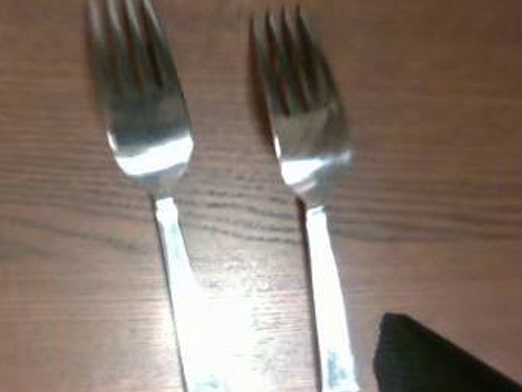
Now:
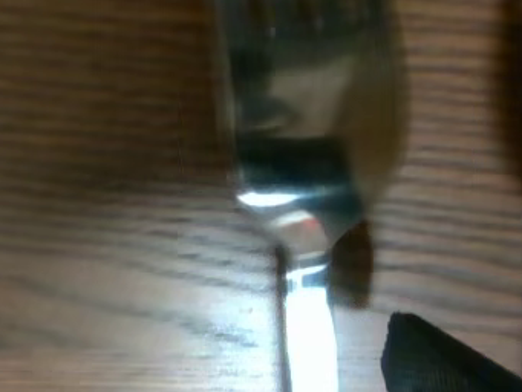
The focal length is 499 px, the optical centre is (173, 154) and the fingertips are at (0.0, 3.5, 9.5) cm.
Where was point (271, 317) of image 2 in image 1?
[153, 235]
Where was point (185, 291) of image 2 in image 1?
[106, 221]
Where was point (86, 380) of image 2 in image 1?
[56, 275]
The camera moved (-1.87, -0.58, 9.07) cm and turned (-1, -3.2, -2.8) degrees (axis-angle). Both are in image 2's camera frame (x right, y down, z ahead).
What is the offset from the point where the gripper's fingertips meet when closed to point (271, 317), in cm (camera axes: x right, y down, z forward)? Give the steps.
Same point in image 1: (153, 235)
Lens distortion: small
Without the rotation = (153, 235) rotated by (1, 3.2, 2.8) degrees = (177, 226)
Shift in x = 177 - 271 = -94 px
Pixels from centre = 177 - 173 = 4 px
Depth = (focal length · move right - pixels from centre · move ahead) / shift = (499 · (-1.87) - 4 · 9.07) / (-94) = (-933.13 - 36.28) / (-94) = -969.41 / (-94) = 10.3 cm
Right of the camera = (x - centre x) · depth / focal length = (271 - 173) · 10.3 / 499 = 2.0 cm
Down from the camera = (y - centre y) · depth / focal length = (317 - 154) · 10.3 / 499 = 3.4 cm
Offset = (right, down, depth) - fingertips = (2.0, 3.4, 10.3) - (0.0, 3.5, 9.5) = (2.0, -0.1, 0.8) cm
Would the fingertips close on that exact spot? maybe
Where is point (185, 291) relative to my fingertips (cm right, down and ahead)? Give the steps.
Same point in image 1: (106, 221)
Lens distortion: small
Without the rotation = (106, 221) rotated by (1, 3.2, 2.8) degrees = (131, 209)
Shift in y = 209 - 291 = -82 px
Pixels from centre = 209 - 154 = 55 px
Depth = (focal length · move down - pixels from centre · move ahead) / shift = (499 · (-0.58) - 55 · 9.07) / (-82) = (-289.42 - 498.85) / (-82) = -788.27 / (-82) = 9.6 cm
Right of the camera = (x - centre x) · depth / focal length = (185 - 173) · 9.6 / 499 = 0.2 cm
Down from the camera = (y - centre y) · depth / focal length = (291 - 154) · 9.6 / 499 = 2.6 cm
Offset = (right, down, depth) - fingertips = (0.2, 2.6, 9.6) - (0.0, 3.5, 9.5) = (0.2, -0.9, 0.1) cm
Would the fingertips close on that exact spot? yes
